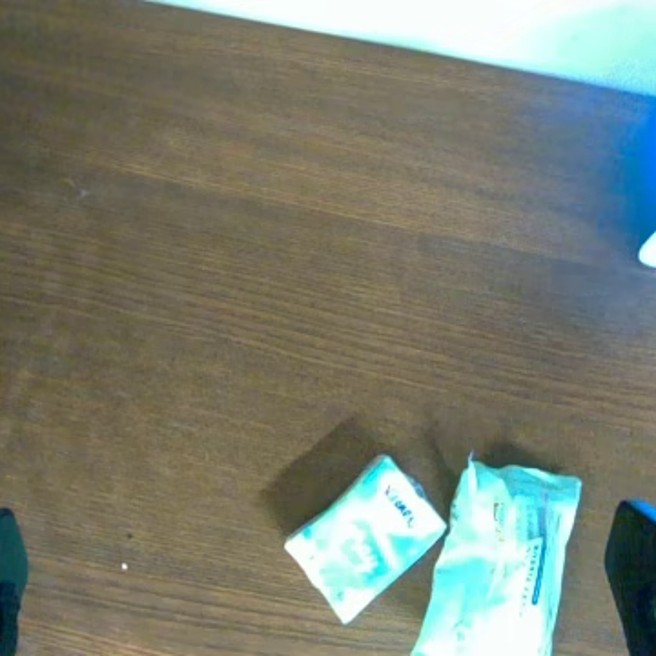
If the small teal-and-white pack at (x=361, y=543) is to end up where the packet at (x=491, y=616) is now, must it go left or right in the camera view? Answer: Right.
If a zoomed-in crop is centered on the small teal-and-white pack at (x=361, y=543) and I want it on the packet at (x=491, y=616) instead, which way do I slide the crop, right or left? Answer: Right.
